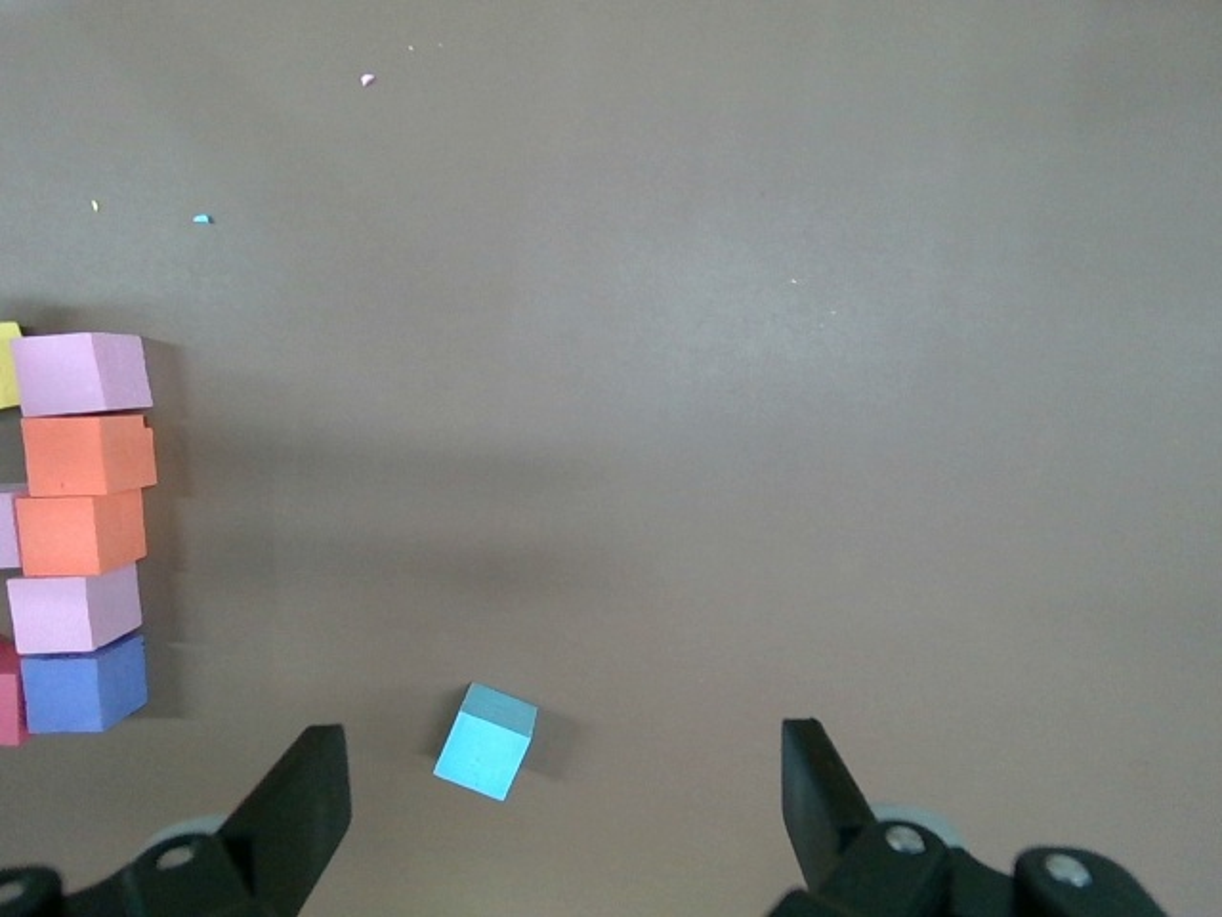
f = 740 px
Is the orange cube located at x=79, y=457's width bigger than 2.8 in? No.
